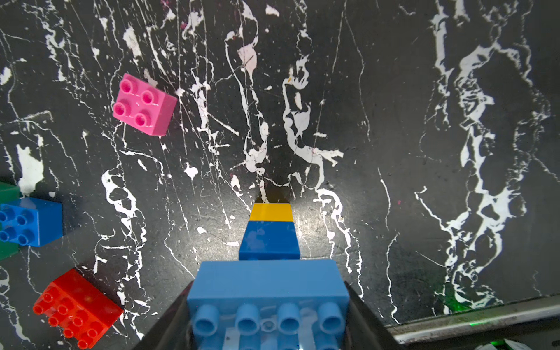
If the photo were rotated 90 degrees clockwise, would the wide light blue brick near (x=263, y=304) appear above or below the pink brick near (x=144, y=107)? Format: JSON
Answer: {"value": "below"}
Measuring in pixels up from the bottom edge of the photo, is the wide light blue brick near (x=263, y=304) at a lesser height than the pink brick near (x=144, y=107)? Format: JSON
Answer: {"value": "yes"}
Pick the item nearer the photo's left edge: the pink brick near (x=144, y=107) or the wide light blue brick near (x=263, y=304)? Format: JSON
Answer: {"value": "the pink brick"}
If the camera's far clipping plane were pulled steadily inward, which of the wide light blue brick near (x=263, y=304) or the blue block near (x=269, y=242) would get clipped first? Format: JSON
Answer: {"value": "the blue block"}
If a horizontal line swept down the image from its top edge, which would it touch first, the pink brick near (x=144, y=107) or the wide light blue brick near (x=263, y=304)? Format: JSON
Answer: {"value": "the pink brick"}
